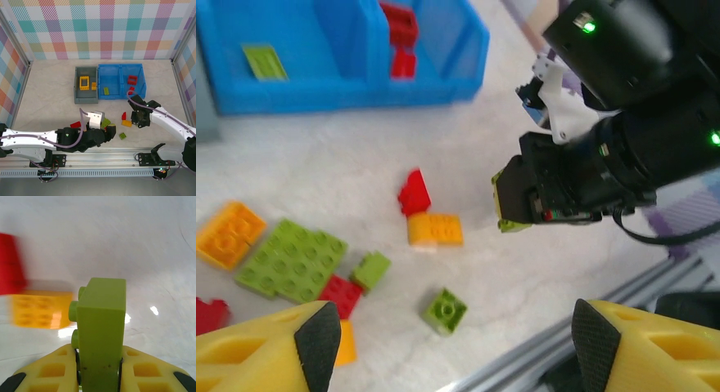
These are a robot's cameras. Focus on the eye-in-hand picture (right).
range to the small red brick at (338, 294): 27.6 cm.
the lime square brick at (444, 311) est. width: 3.4 cm.
